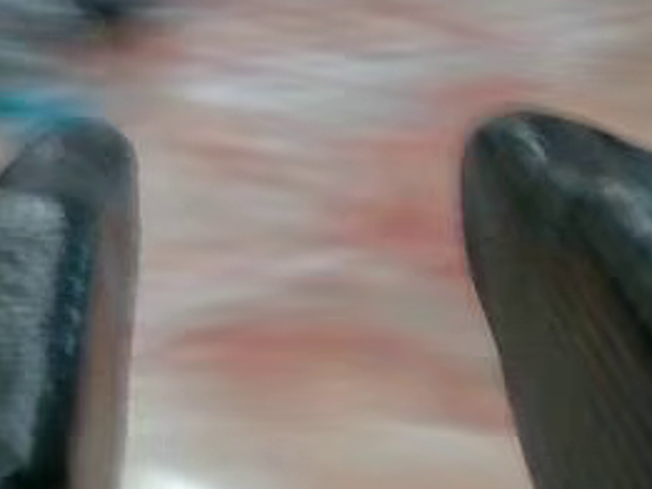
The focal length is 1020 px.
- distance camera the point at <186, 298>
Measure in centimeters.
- approximately 37.0 cm
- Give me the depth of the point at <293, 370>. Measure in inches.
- approximately 12.4 in
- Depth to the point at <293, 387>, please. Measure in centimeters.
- approximately 30.6 cm
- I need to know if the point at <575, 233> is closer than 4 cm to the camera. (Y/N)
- N
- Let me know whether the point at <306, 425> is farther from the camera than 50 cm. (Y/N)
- N
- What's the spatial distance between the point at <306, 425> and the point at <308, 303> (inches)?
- approximately 3.0 in
